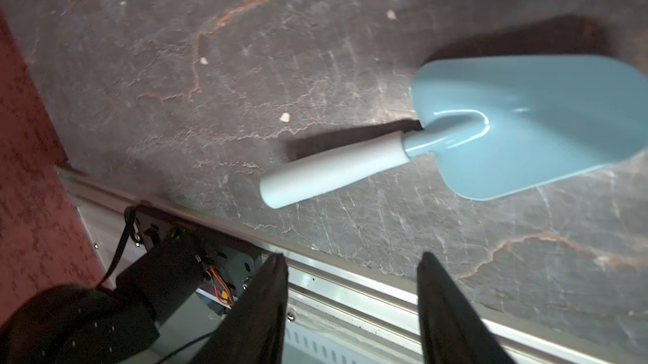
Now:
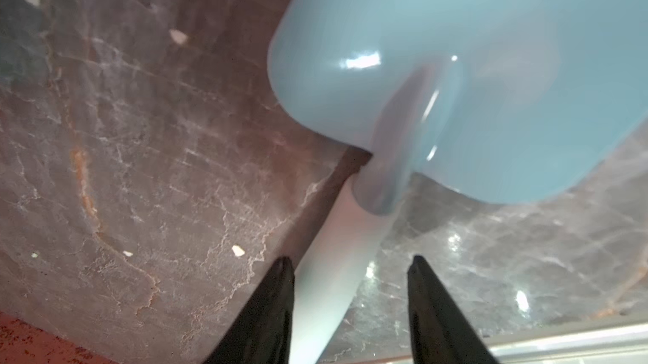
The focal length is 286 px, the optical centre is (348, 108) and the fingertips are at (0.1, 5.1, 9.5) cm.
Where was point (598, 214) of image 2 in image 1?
[477, 230]
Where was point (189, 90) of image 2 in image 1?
[367, 34]
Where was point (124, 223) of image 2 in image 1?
[231, 46]
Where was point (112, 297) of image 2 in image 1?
[139, 72]
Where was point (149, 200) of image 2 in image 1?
[269, 51]
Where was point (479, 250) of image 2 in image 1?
[415, 212]
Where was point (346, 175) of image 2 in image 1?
[396, 129]
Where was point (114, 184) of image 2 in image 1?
[260, 26]
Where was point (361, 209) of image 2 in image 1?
[399, 147]
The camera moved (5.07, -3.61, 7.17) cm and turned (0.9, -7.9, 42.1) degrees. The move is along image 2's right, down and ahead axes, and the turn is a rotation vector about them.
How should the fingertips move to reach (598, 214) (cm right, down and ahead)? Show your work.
In image 1: (477, 230)
Lens distortion: small
Corrected for the turn = (477, 230) rotated by (-0.9, 7.9, -42.1) degrees = (583, 102)
Shift in y = 102 − 214 = -112 px
Pixels from centre = 102 − 108 = -6 px
Depth = (focal length × move down − pixels from centre × move ahead) ÷ shift = (286 × (-3.61) − (-6) × 7.17) ÷ (-112) = (-1032.46 − (-43.02)) ÷ (-112) = -989.44 ÷ (-112) = 8.8 cm
Right of the camera ≈ 7.7 cm
Down from the camera ≈ 3.1 cm
From the fingertips = (right, down, depth) − fingertips = (7.7, 3.1, 8.8) − (0.1, 5.1, 9.5) = (7.6, -2.0, -0.7) cm
Between the fingers? no
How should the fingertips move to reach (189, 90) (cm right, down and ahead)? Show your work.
In image 1: (367, 34)
Lens distortion: small
Corrected for the turn = (367, 34) rotated by (-0.9, 7.9, -42.1) degrees = (350, 31)
Shift in x = 350 − 189 = 161 px
Pixels from centre = 350 − 348 = 2 px
Depth = (focal length × move right − pixels from centre × move ahead) ÷ shift = (286 × 5.07 − 2 × 7.17) ÷ 161 = (1450.02 − 14.34) ÷ 161 = 1435.68 ÷ 161 = 8.9 cm
Right of the camera = (x − centre x) × depth ÷ focal length = (189 − 348) × 8.9 ÷ 286 = -4.9 cm
Down from the camera = (y − centre y) × depth ÷ focal length = (90 − 108) × 8.9 ÷ 286 = -0.6 cm
From the fingertips = (right, down, depth) − fingertips = (-4.9, -0.6, 8.9) − (0.1, 5.1, 9.5) = (-5.0, -5.7, -0.6) cm
Between the fingers? no
